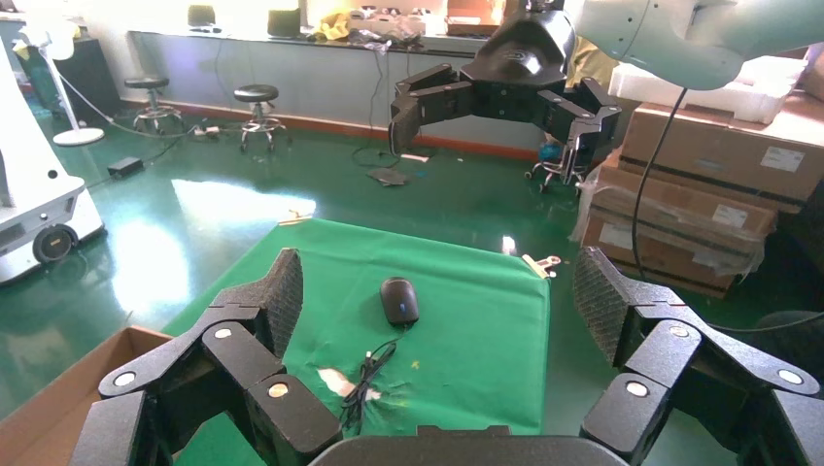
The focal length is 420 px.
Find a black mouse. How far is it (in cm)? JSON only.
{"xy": [398, 301], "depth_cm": 67.6}
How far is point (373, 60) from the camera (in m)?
2.988
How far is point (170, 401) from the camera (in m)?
0.095
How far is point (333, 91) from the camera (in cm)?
319.1
